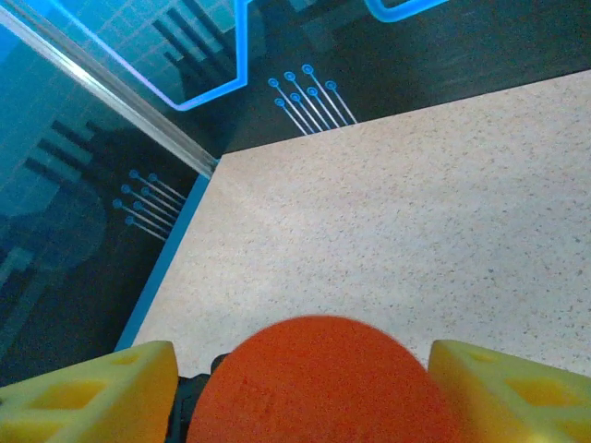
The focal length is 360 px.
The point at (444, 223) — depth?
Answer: 42.1 cm
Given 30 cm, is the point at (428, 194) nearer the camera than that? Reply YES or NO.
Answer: NO
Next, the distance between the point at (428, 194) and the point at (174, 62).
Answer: 48.4 cm
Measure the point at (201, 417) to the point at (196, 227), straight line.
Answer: 72.2 cm
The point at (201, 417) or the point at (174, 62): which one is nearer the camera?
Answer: the point at (201, 417)
